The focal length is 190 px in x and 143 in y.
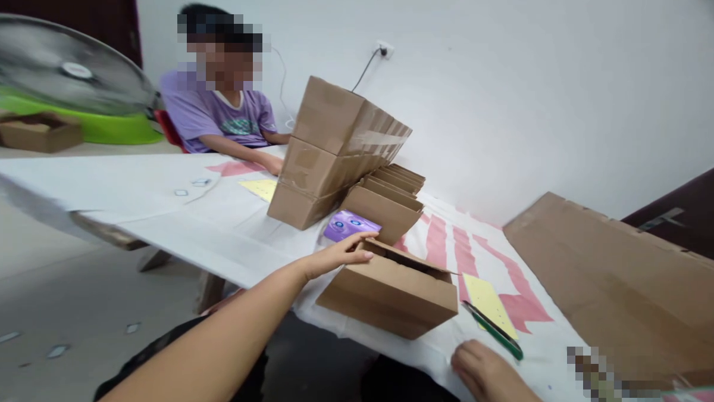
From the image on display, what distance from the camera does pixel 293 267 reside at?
0.297 metres

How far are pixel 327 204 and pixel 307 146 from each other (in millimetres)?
217

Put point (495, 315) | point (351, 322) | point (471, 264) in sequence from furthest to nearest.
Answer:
1. point (471, 264)
2. point (495, 315)
3. point (351, 322)

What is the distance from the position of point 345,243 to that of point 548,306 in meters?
0.820

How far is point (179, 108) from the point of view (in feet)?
2.627

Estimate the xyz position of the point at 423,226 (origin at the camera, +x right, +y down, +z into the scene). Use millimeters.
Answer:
(294, 147, 776)

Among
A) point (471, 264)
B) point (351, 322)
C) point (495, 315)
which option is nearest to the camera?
point (351, 322)

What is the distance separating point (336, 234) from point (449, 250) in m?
0.467

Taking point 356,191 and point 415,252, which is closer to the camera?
point 356,191

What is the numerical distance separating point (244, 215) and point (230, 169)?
0.299 meters

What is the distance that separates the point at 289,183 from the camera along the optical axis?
48.0cm

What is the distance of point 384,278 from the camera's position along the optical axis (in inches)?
11.47

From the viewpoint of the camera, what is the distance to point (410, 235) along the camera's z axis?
0.673m

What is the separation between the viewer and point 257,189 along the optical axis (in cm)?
65.9

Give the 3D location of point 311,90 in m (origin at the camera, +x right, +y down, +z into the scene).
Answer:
(-0.075, -0.251, 0.350)

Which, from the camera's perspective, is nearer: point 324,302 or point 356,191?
point 324,302

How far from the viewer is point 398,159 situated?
127.4 cm

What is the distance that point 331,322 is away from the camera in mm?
340

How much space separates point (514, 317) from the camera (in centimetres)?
44.5

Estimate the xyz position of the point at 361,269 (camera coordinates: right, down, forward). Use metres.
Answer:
(0.009, 0.140, 0.294)

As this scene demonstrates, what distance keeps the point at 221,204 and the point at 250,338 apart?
17.00 inches

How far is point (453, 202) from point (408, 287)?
1163mm
